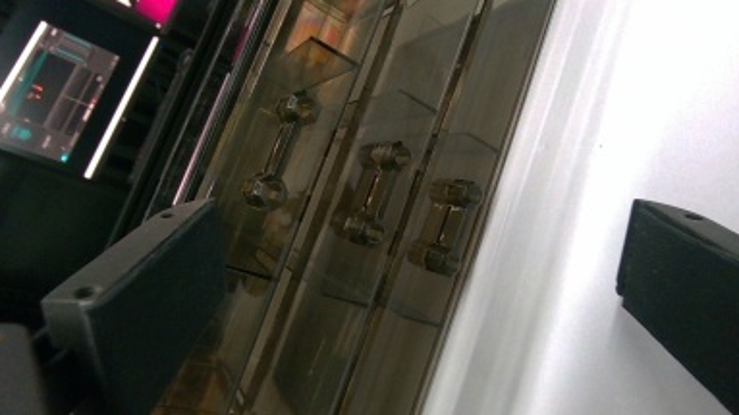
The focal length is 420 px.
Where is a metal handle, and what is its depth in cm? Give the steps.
Position in the image: (456, 193)
Endpoints: (430, 268), (460, 181)
Apparent size = √((460 - 430)² + (268 - 181)²) = 92 px
Physical size ≈ 3.3 cm
Distance = focal length · physical size / apparent size = 420 · 3.3 / 92 = 15.1 cm
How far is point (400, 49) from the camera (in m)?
0.142
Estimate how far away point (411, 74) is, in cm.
14.4
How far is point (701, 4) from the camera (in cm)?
12.8
